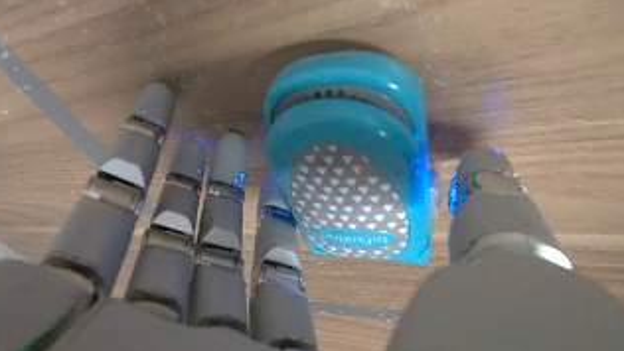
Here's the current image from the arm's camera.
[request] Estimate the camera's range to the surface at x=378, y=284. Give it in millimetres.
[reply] 260
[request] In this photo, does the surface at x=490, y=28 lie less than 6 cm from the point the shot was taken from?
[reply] No.
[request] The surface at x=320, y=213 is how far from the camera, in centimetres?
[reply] 15.4
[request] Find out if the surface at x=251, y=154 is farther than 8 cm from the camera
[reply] Yes.
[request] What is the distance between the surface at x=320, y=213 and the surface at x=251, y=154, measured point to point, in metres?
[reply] 0.054
